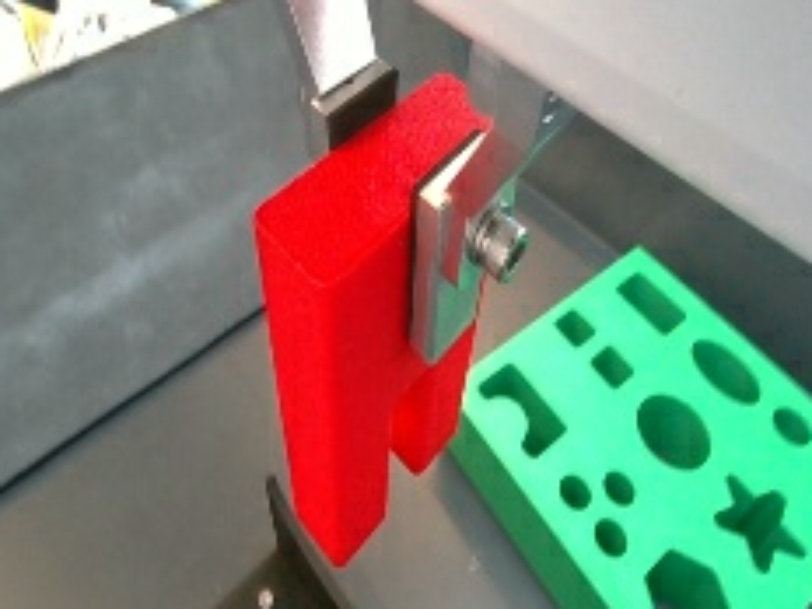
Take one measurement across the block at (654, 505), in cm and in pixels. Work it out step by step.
Real size ≈ 23.9 cm
Opposite edges: (545, 582), (811, 396)
Size in pixels = sqrt((811 - 545)^2 + (582 - 396)^2) = 325 px
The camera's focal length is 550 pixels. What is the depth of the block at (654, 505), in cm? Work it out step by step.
Distance = focal length * real size / size in pixels = 550 * 23.9 / 325 = 40.4 cm
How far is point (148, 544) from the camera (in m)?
0.407
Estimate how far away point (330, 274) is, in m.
0.116
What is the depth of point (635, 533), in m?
0.359
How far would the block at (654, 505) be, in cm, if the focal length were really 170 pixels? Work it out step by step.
Distance = focal length * real size / size in pixels = 170 * 23.9 / 325 = 12.5 cm
